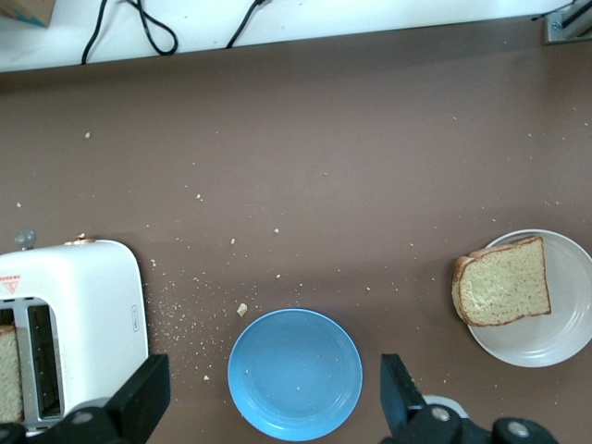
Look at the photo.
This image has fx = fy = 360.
### Which of point (69, 314) and point (150, 60) is at the greater distance from the camera?
The farther one is point (150, 60).

### Which of point (290, 102) and the toaster located at (79, 319) is at the greater distance from the camera?
The farther one is point (290, 102).

### Which of point (241, 343) and point (405, 418) is at the greater distance from the camera?
The farther one is point (241, 343).

### the depth at point (153, 93)? Use centimeters.
Approximately 54.5 centimeters.

